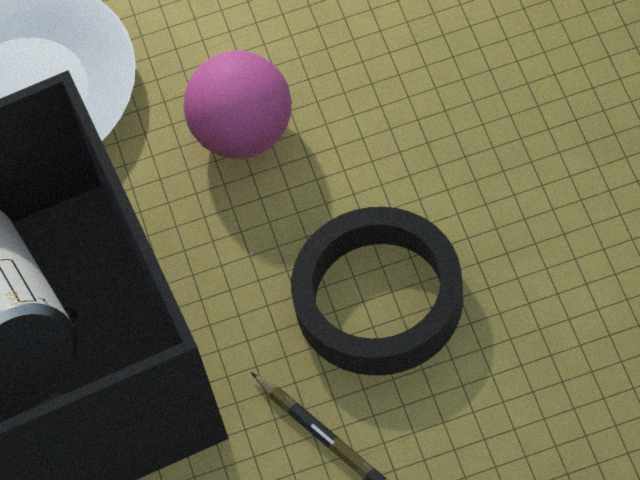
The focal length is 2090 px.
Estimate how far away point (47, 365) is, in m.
1.18
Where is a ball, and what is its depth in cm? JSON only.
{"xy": [237, 104], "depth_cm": 125.8}
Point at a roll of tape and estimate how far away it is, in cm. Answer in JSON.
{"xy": [360, 235], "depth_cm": 125.9}
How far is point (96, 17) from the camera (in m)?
1.35
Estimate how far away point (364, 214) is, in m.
1.25
